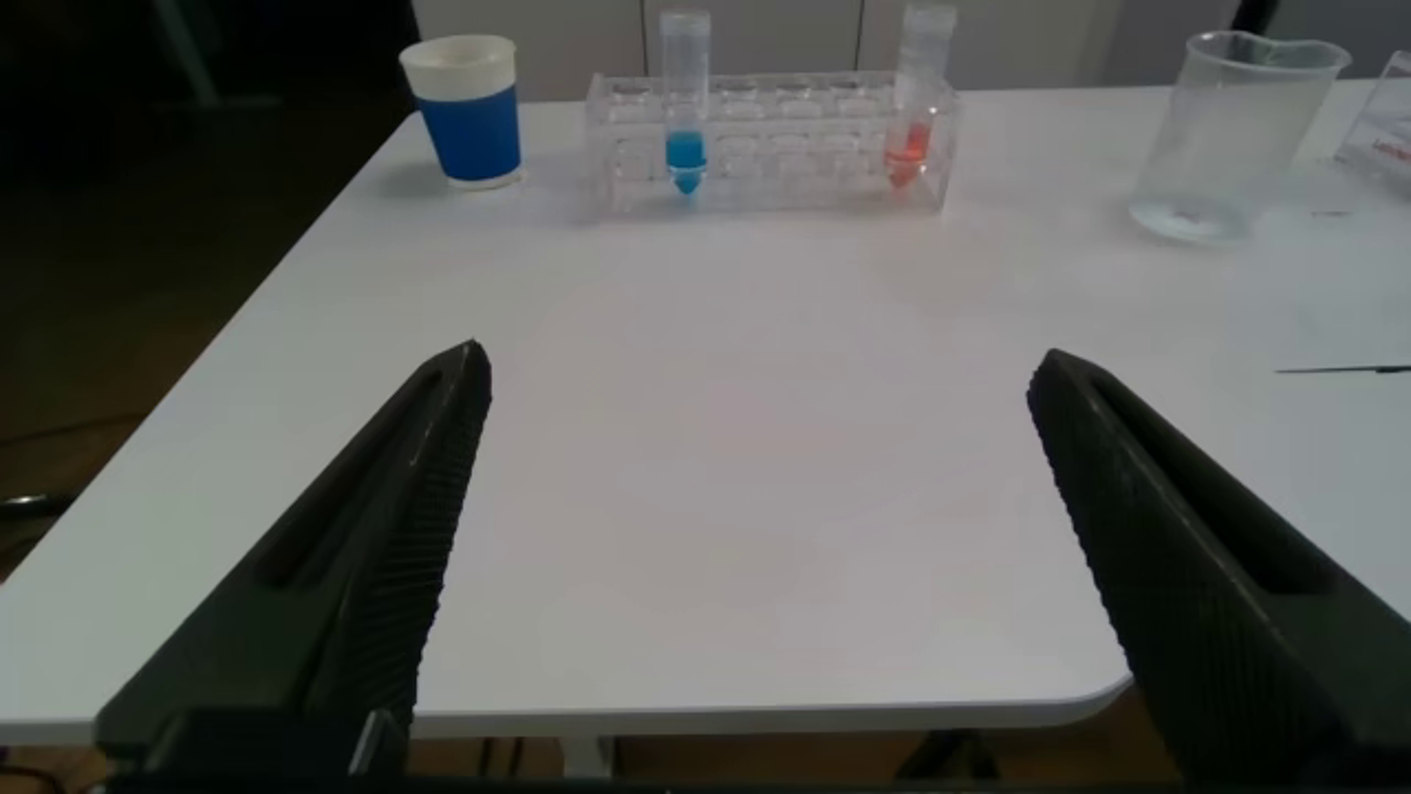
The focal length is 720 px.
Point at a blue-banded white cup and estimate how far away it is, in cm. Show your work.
Location: (457, 67)
Edge pixels: (424, 114), (515, 110)
Span in pixels = √((515 - 424)² + (114 - 110)²) = 91 px
Actual span ≈ 6.1 cm
Distance = focal length · actual span / span in pixels = 720 · 6.1 / 91 = 48.3 cm
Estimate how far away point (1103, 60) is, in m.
1.073
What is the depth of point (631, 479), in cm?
30.6
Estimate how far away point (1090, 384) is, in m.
0.101
